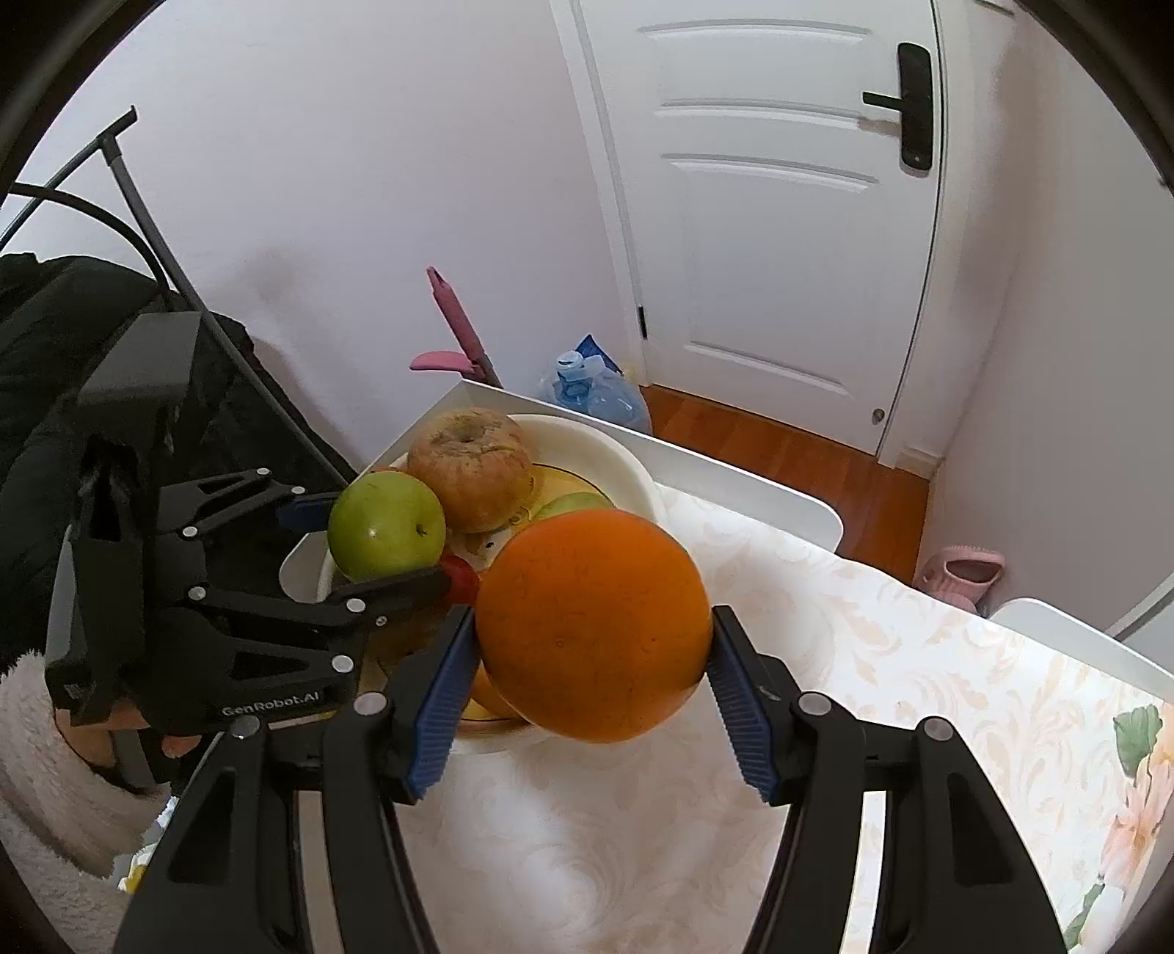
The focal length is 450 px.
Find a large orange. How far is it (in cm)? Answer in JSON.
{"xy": [593, 607], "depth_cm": 10.0}
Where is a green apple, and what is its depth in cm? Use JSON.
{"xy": [385, 528], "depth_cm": 16.6}
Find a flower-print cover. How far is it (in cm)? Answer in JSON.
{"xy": [552, 846], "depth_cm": 15.6}
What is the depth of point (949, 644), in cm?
16.6
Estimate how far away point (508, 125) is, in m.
0.67
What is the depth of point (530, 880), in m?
0.15
